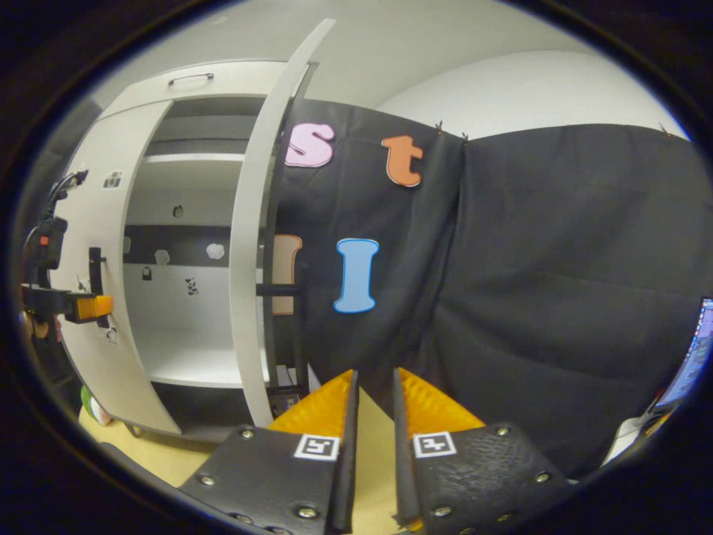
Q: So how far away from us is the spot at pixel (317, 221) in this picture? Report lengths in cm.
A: Roughly 78.8 centimeters from the viewpoint.
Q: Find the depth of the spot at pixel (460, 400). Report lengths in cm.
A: The camera is 75.8 centimeters from the spot at pixel (460, 400).
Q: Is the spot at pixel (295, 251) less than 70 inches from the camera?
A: Yes
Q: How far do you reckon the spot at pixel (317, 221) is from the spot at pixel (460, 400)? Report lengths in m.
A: About 0.961 meters apart.
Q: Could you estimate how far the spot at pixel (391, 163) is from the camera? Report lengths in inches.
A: Close to 33.1 inches.
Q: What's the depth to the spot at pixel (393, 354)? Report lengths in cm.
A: Depth: 92.8 centimeters.
